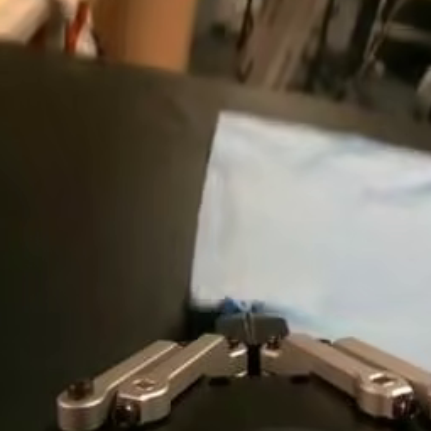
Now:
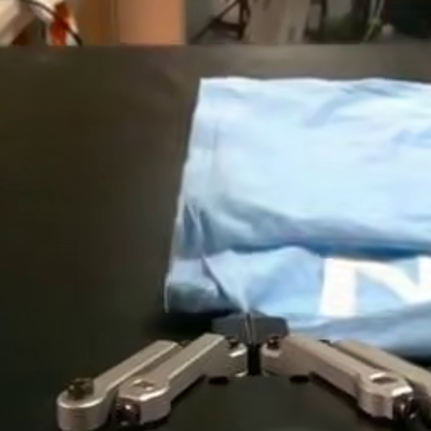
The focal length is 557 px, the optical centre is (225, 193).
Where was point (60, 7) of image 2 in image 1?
[82, 4]
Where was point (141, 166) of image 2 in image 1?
[151, 185]
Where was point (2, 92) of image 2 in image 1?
[38, 93]
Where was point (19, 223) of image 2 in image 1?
[53, 217]
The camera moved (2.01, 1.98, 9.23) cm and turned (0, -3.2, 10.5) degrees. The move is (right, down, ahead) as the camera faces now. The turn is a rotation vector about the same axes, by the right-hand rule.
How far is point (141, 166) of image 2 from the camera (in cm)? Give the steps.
Match in image 1: (151, 185)
Lens distortion: small
With the camera's turn undone = (151, 185) rotated by (0, 3.2, -10.5) degrees = (182, 196)
Shift in x = 182 - 141 = 41 px
Pixels from centre = 182 - 225 = -43 px
Depth = (focal length * move right - pixels from centre * move ahead) / shift = (557 * 2.01 - (-43) * 9.23) / 41 = (1119.57 - (-396.89)) / 41 = 1516.46 / 41 = 37.0 cm
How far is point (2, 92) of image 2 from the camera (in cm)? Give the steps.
Match in image 1: (38, 93)
Lens distortion: small
With the camera's turn undone = (38, 93) rotated by (0, 3.2, -10.5) degrees = (57, 127)
Shift in x = 57 - 2 = 55 px
Pixels from centre = 57 - 225 = -168 px
Depth = (focal length * move right - pixels from centre * move ahead) / shift = (557 * 2.01 - (-168) * 9.23) / 55 = (1119.57 - (-1550.64)) / 55 = 2670.21 / 55 = 48.5 cm
